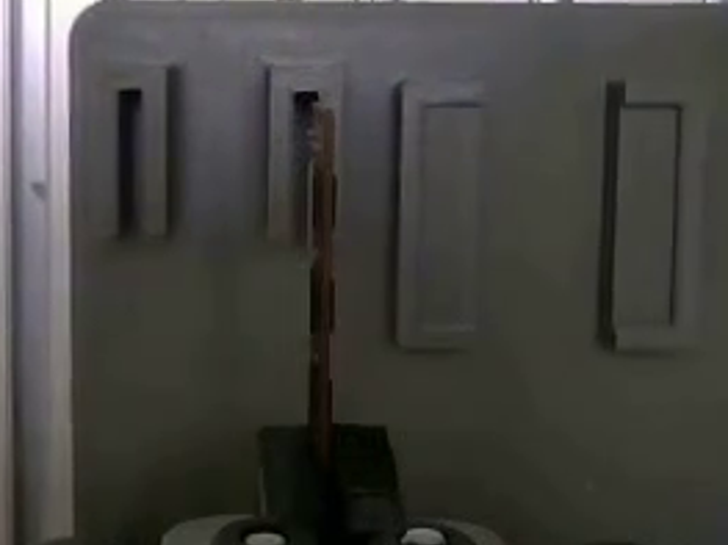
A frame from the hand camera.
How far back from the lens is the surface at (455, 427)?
The surface at (455, 427) sits 10.1 inches from the camera.
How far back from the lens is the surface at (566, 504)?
The surface at (566, 504) sits 10.4 inches from the camera.
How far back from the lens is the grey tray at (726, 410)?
The grey tray at (726, 410) sits 10.3 inches from the camera.
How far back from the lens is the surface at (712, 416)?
The surface at (712, 416) sits 10.3 inches from the camera.
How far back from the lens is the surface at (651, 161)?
The surface at (651, 161) sits 9.6 inches from the camera.
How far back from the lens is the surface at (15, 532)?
The surface at (15, 532) sits 10.2 inches from the camera.
